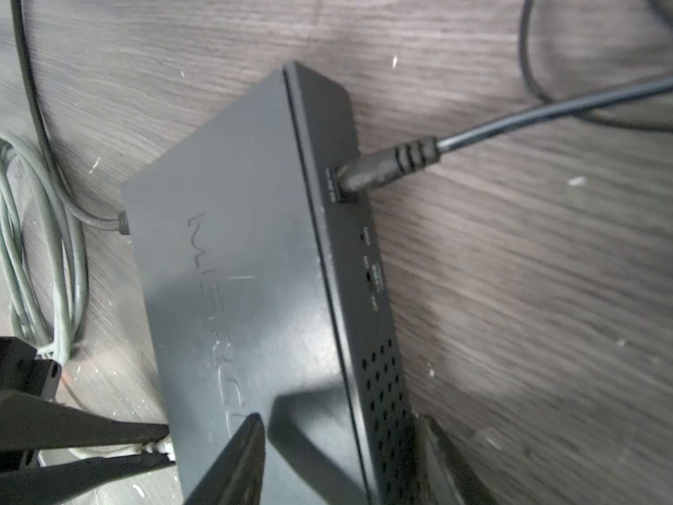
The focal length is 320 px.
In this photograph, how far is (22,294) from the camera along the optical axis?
0.320 meters

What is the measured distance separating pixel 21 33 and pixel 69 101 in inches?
3.89

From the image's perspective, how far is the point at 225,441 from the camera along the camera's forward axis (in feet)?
0.359

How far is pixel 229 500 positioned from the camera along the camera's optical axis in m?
0.065

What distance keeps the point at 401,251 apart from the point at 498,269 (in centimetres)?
2.6

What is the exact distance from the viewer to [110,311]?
22.1 cm

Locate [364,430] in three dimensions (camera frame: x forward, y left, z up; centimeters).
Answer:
(7.8, -0.7, -4.0)

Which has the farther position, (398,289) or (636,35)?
(398,289)

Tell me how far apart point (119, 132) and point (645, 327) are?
236 mm

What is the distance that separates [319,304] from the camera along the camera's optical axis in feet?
0.260

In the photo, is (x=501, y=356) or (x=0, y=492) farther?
(x=0, y=492)

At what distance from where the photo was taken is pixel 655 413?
0.067 m

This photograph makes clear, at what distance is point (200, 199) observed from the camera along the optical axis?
101 millimetres

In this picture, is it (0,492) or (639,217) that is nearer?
(639,217)

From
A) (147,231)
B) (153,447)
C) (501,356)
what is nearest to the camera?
(501,356)

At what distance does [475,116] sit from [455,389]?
0.226 feet

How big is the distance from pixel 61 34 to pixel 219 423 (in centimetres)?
26.0

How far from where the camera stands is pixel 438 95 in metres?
0.083

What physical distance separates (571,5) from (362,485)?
0.367 ft

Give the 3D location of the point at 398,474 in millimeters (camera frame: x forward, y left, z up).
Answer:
(86, -17, -56)

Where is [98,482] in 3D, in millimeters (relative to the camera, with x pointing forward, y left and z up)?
(142, 105, -95)

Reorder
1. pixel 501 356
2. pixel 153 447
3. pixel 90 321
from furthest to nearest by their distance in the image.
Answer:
pixel 90 321, pixel 153 447, pixel 501 356

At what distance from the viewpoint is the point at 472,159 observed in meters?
0.080
